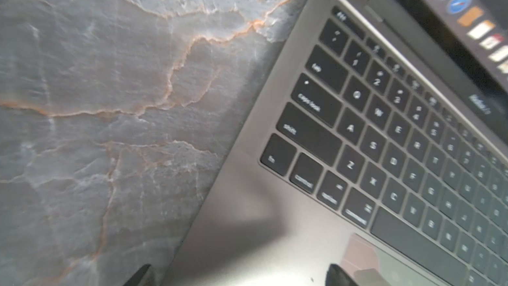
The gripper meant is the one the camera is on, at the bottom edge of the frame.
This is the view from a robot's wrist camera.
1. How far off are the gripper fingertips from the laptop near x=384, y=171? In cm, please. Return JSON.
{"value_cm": 10.9}
